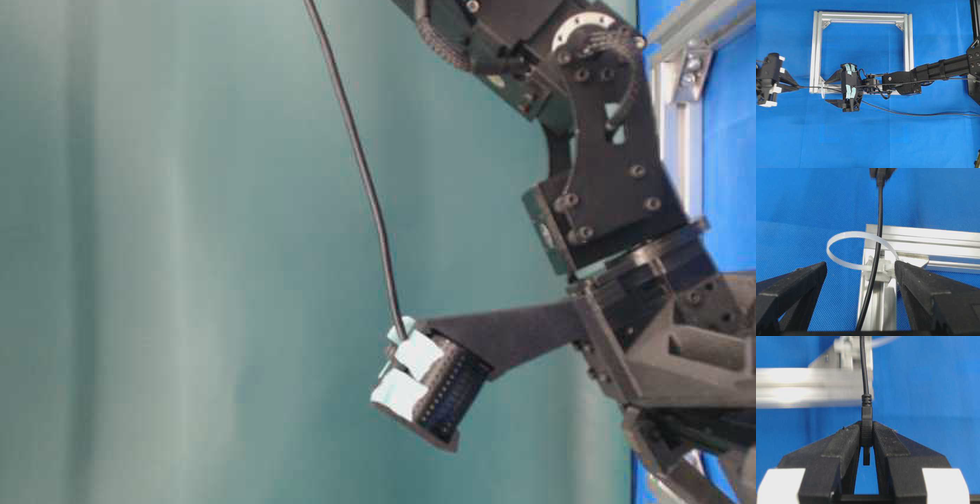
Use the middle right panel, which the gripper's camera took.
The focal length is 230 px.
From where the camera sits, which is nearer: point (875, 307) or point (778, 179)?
point (875, 307)

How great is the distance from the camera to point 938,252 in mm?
197

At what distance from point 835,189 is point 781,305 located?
223 mm

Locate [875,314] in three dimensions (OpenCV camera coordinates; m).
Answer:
(0.007, 0.045, 0.174)

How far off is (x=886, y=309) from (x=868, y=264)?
0.039 meters

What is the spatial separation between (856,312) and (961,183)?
218 mm

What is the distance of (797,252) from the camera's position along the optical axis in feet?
0.755

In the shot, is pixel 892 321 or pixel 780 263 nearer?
pixel 892 321

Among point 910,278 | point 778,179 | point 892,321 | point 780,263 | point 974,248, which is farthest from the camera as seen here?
point 778,179

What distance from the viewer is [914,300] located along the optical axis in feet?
0.412

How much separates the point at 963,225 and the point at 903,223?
0.068m

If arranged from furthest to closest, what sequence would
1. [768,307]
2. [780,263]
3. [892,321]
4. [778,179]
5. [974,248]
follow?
[778,179]
[780,263]
[974,248]
[892,321]
[768,307]

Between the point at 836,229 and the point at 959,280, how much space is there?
0.444ft

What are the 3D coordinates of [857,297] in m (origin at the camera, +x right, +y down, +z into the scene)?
(-0.009, 0.038, 0.206)

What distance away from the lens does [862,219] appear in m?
0.258

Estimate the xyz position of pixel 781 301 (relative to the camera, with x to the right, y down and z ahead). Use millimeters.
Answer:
(-32, 17, 85)

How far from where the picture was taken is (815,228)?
0.809 ft

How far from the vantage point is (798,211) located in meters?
0.263

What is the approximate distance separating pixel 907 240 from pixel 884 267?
0.038m

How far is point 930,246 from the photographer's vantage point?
0.201 meters

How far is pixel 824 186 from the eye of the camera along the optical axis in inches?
11.34

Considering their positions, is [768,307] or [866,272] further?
[866,272]

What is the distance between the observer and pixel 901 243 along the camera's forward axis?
20.2 cm
